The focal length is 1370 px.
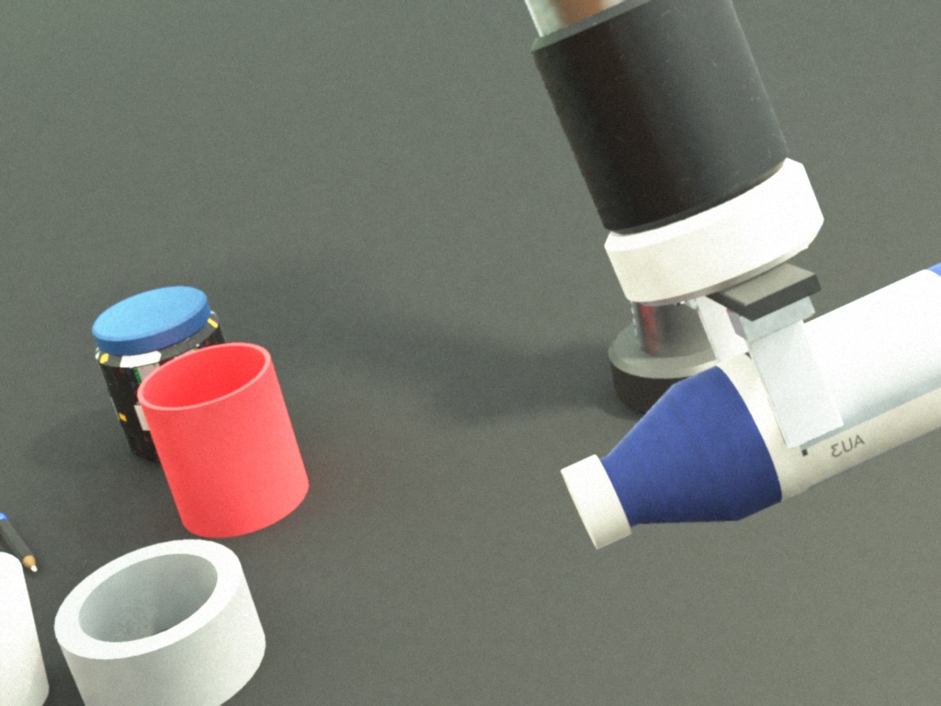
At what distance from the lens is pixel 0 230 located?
1547 mm

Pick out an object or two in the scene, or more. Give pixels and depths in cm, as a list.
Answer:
- pencil (17, 543): 89.0 cm

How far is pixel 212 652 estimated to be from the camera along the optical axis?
2.305 ft

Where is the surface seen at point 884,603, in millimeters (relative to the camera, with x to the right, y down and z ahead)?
(204, 123, 677)

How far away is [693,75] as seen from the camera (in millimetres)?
422

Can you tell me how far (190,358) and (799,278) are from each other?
55.6cm

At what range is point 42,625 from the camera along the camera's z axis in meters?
0.813

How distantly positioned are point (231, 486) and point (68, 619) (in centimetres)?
14.7

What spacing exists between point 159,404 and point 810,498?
0.407 m

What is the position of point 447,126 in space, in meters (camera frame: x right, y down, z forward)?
(-0.025, -0.255, 1.548)

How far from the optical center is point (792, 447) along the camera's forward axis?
447 mm

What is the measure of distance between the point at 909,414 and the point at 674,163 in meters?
0.118

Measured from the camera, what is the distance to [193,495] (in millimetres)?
851

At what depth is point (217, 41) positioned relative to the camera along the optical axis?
87.96 inches

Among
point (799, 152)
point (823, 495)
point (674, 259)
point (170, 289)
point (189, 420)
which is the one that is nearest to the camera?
point (674, 259)

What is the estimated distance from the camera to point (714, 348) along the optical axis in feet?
1.643

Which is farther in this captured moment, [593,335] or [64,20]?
[64,20]

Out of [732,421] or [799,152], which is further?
[799,152]
